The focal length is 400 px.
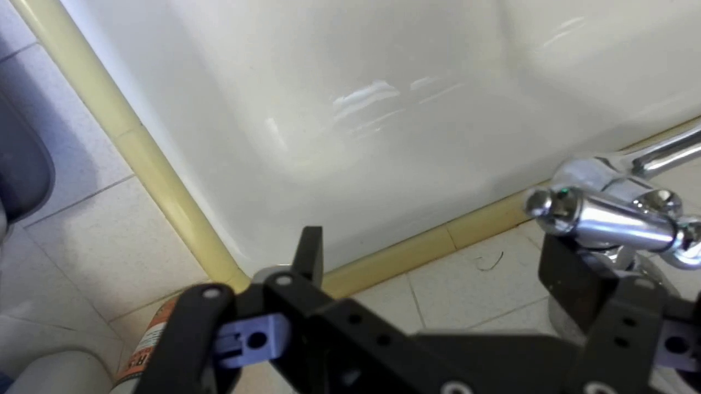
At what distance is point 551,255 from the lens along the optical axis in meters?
0.149

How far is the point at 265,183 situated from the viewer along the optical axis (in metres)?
0.465

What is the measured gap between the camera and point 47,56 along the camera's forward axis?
0.287 metres

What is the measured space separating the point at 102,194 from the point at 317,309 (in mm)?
303

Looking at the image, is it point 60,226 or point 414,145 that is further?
point 414,145

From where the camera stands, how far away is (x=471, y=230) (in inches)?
14.51

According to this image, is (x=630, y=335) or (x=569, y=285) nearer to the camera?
(x=630, y=335)

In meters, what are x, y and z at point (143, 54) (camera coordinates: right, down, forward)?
(-0.177, -0.122, 0.347)

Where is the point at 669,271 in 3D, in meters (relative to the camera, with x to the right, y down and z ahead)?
(0.205, 0.048, 0.258)

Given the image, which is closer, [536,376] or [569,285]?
[536,376]

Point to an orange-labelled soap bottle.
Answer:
(147,345)

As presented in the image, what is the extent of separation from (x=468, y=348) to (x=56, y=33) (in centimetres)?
34.0

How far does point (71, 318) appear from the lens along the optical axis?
0.370m

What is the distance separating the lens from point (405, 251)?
376 millimetres

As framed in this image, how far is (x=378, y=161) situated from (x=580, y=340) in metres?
0.291

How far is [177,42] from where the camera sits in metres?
0.404

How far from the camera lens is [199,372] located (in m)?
0.081

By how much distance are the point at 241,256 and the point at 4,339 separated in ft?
0.740
